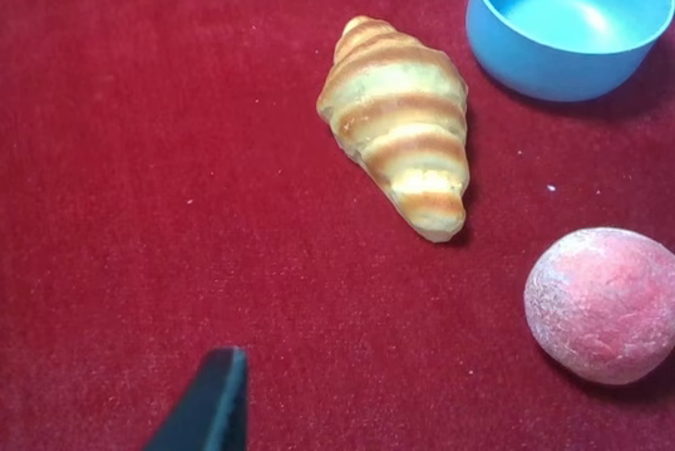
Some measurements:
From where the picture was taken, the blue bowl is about 19.3 inches away.
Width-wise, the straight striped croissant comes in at 2.8 inches.
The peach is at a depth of 12.1 inches.
